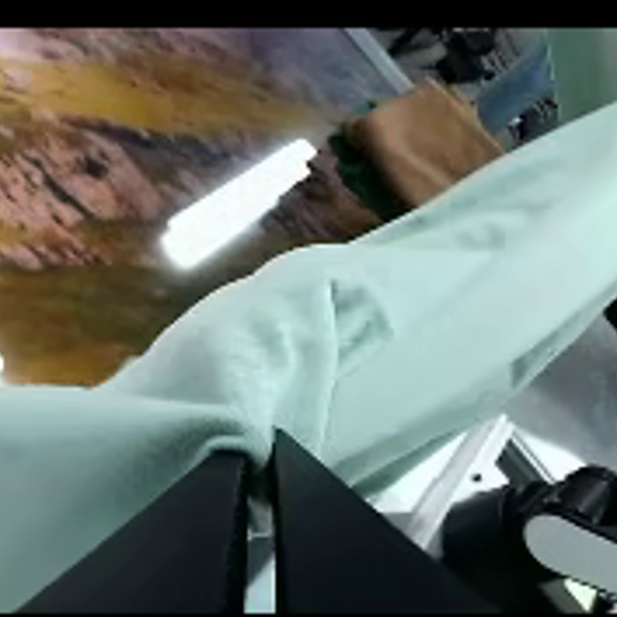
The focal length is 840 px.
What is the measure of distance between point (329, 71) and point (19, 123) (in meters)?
0.45

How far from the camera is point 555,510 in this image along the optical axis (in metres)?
0.66

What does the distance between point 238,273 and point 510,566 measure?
354mm

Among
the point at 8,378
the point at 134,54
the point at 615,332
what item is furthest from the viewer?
the point at 615,332

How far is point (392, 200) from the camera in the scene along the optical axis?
97.2 cm

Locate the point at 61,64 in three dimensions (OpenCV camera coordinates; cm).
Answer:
(-23.1, -22.8, 77.6)

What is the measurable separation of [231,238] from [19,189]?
8.28 inches

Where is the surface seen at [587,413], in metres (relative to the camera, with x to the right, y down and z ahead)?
(0.343, 0.129, 1.052)

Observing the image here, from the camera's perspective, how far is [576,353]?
3.612 ft

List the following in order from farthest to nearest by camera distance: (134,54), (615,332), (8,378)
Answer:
(615,332) → (134,54) → (8,378)

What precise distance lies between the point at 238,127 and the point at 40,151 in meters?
0.24

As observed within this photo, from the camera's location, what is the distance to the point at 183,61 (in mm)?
883

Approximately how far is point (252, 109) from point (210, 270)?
0.749 feet

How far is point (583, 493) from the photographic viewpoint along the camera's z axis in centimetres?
67.4

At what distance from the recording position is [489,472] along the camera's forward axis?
857mm

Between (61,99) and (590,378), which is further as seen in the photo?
(590,378)

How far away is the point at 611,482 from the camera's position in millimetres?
686

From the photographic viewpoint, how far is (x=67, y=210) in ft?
2.30

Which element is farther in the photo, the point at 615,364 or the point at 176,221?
the point at 615,364

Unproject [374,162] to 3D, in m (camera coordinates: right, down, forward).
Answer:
(0.073, -0.163, 0.942)

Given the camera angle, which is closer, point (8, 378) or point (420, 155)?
point (8, 378)

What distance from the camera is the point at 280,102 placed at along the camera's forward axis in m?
0.95

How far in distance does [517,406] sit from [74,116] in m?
0.57
